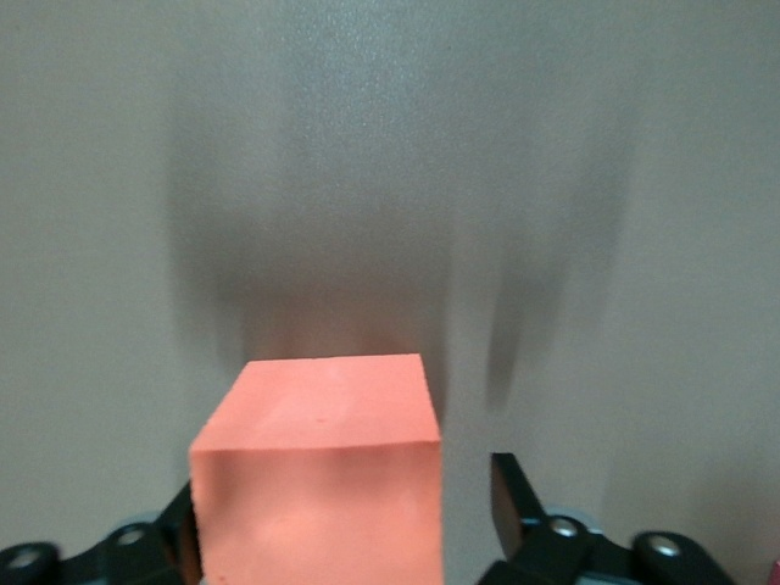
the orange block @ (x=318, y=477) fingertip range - 0.06 m.
